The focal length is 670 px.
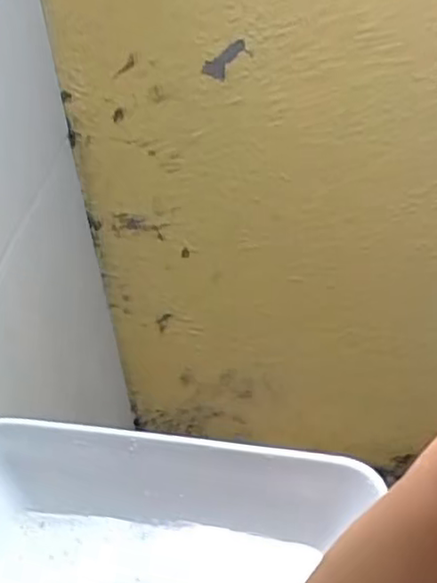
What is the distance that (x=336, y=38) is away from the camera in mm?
702

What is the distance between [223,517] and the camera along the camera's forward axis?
23.00 inches

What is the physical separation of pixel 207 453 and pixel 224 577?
109mm

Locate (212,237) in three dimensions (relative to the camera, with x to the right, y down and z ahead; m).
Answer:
(-0.009, -0.070, 0.898)

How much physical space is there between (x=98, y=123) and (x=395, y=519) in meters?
0.633

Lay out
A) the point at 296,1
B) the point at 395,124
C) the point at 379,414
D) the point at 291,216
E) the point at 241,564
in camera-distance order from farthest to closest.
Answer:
the point at 379,414, the point at 291,216, the point at 395,124, the point at 296,1, the point at 241,564

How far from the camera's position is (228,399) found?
1.133m

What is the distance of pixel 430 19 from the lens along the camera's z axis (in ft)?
2.250

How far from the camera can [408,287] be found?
2.982 ft

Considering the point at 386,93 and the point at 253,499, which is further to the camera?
the point at 386,93

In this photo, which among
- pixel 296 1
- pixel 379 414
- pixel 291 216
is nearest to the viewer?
pixel 296 1

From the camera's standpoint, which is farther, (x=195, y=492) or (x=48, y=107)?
(x=48, y=107)

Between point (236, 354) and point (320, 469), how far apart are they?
0.504m

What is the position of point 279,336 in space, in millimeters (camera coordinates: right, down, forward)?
(89, 69, 1007)

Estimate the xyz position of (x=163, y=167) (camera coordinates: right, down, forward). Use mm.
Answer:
(-68, -148, 833)

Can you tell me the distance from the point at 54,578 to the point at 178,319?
0.508 metres

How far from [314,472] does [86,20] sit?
521 millimetres

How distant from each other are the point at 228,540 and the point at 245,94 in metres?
0.464

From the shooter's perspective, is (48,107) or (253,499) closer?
(253,499)

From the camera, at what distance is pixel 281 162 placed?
0.805m

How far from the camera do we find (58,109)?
82.0cm

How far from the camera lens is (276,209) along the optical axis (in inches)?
33.51

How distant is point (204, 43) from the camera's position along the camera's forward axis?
721 mm
